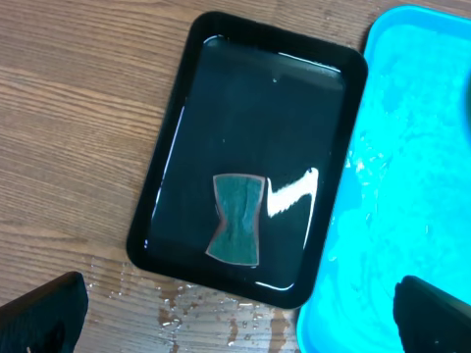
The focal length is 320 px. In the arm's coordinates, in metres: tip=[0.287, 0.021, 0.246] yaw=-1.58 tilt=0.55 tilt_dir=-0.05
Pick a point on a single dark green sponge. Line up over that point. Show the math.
Single dark green sponge: pixel (237, 218)
Where the gripper would land: (233, 232)
Error right in the picture ≈ 0.004 m
Error up in the picture ≈ 0.015 m
Picture right, in the arm's axes = (cos(yaw), sin(yaw)) = (cos(-1.58), sin(-1.58)) = (-0.009, -1.000)
Picture up, in the arm's axes = (-sin(yaw), cos(yaw)) = (1.000, -0.009)
Move = error right · picture right + error up · picture up = 0.004 · (-0.009, -1.000) + 0.015 · (1.000, -0.009) = (0.015, -0.004) m
Goal = tip + move = (0.287, 0.021) + (0.015, -0.004) = (0.302, 0.017) m
Length of the move = √(0.015² + (-0.004)²) = 0.016 m
Lined up already (within 0.02 m)? 0.016 < 0.02, so yes
